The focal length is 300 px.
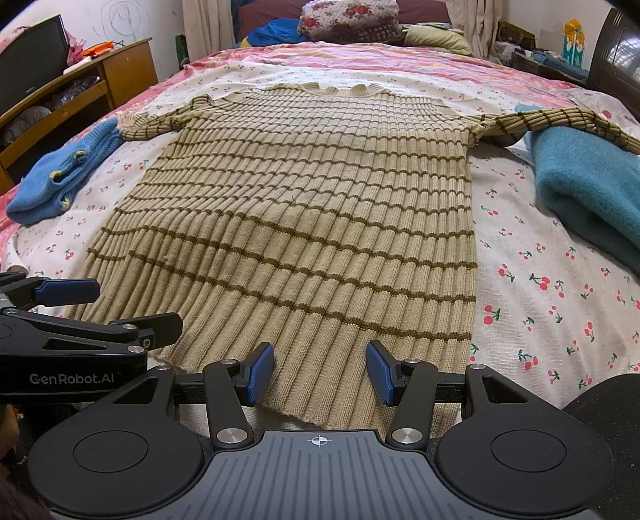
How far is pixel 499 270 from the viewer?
0.640 ft

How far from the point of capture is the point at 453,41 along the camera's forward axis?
3.805ft

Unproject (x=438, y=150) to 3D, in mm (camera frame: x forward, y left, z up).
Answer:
(274, -122, 131)

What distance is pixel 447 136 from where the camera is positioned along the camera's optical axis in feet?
0.910

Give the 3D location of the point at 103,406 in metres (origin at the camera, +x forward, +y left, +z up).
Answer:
(0.056, 0.056, -0.033)

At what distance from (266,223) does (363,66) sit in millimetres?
660

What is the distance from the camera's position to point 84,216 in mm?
286

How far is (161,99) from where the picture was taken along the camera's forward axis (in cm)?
57.3

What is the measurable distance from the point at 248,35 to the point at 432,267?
224.2 cm

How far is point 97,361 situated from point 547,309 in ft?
0.863

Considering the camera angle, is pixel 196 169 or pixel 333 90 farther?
pixel 333 90

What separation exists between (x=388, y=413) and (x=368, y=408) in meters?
0.011

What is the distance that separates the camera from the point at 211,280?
198 mm

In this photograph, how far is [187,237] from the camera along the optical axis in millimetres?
215

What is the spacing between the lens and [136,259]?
21.0 centimetres

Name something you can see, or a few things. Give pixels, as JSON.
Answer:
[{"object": "wooden desk", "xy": [80, 92]}]

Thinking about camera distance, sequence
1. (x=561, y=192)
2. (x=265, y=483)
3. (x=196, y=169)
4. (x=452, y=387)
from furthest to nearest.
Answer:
(x=196, y=169) → (x=561, y=192) → (x=452, y=387) → (x=265, y=483)

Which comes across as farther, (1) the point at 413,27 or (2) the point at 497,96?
(1) the point at 413,27
